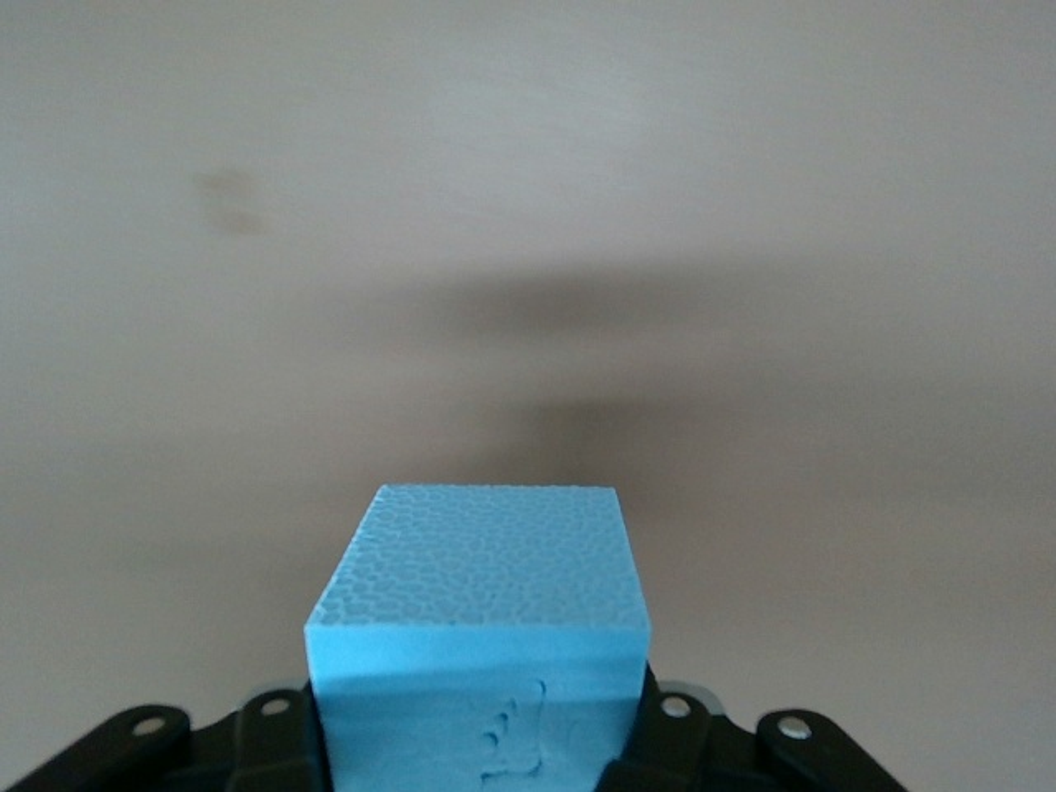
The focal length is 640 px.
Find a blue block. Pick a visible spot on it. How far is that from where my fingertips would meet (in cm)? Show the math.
Where the fingertips would meet: at (493, 644), depth ≈ 16.4 cm
Blue block: at (479, 626), depth ≈ 11.1 cm
Forward = object depth - fingertip depth = 11.1 - 16.4 = -5.3 cm
Right of the fingertips ≈ 0.1 cm
Down from the fingertips ≈ -2.3 cm
Straight-line distance = √(forward² + right² + down²) = √((-5.3)² + 0.1² + (-2.3)²) = 5.8 cm
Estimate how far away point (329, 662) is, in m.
0.11
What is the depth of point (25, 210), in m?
0.28
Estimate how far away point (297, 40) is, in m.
0.26
